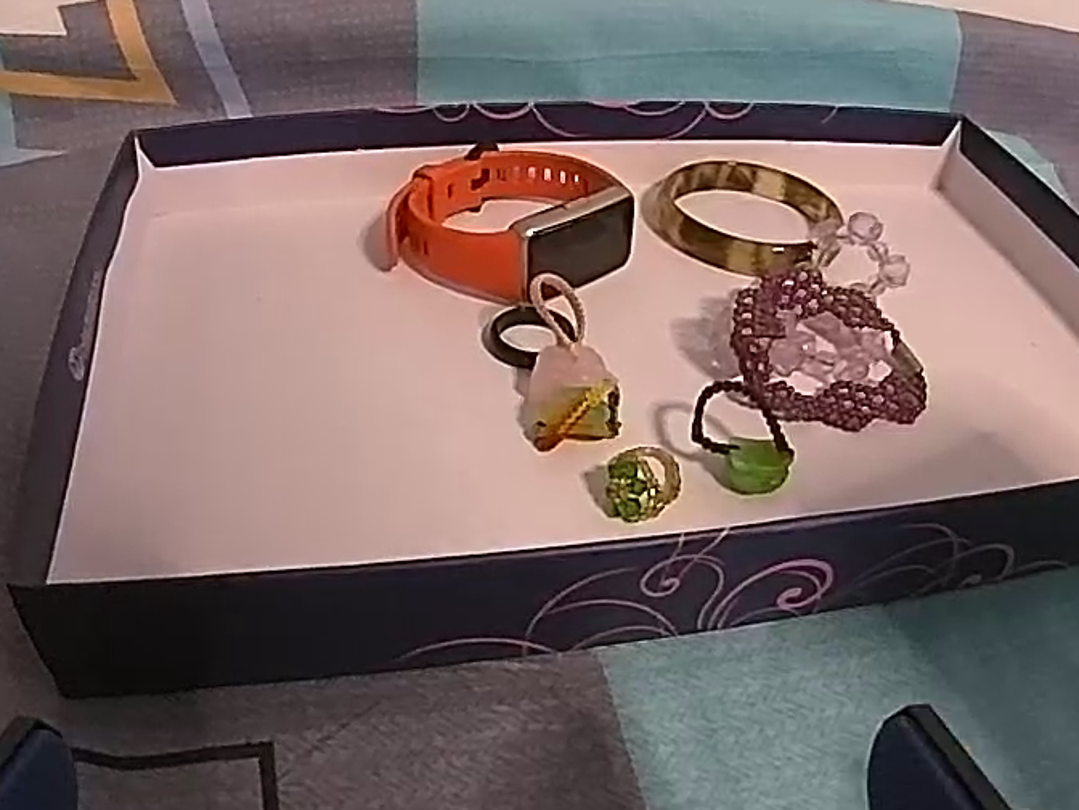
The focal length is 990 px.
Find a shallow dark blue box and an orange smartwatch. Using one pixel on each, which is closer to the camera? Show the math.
Shallow dark blue box: at (171, 627), depth ≈ 16.1 cm
Orange smartwatch: at (572, 243), depth ≈ 26.3 cm
Comparison: 16.1 < 26.3
Answer: shallow dark blue box
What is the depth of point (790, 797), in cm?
16.2
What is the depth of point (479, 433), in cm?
22.9
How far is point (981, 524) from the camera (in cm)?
18.0
